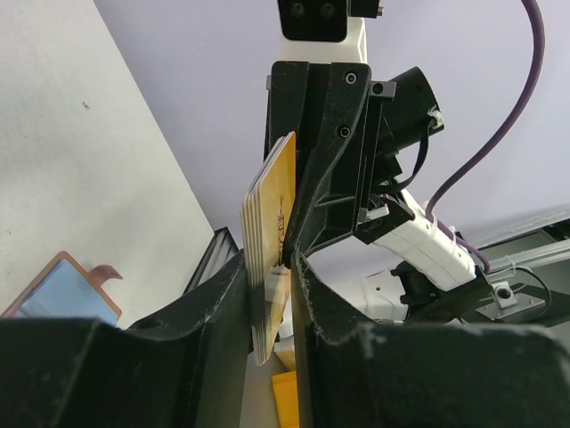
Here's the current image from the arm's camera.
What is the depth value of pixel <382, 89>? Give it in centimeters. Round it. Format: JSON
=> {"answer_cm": 21}
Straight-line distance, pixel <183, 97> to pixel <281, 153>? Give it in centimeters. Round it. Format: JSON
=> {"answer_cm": 63}
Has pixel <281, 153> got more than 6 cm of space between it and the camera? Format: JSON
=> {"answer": true}
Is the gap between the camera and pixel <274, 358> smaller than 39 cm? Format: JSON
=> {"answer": false}
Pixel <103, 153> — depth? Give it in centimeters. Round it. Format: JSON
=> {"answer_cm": 50}
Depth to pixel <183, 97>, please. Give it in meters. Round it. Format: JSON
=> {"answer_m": 0.70}
